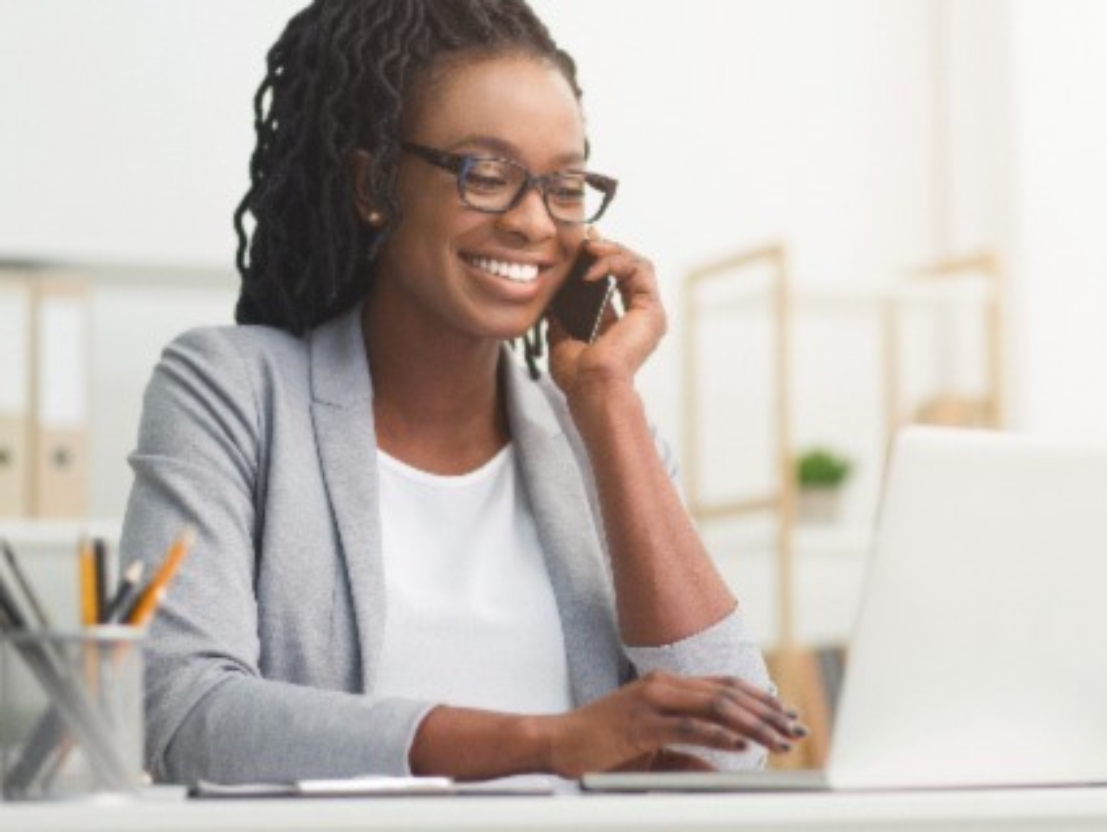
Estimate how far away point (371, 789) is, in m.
1.724
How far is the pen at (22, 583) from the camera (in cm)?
173.8
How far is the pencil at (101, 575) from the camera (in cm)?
174.9
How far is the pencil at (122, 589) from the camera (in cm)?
174.5
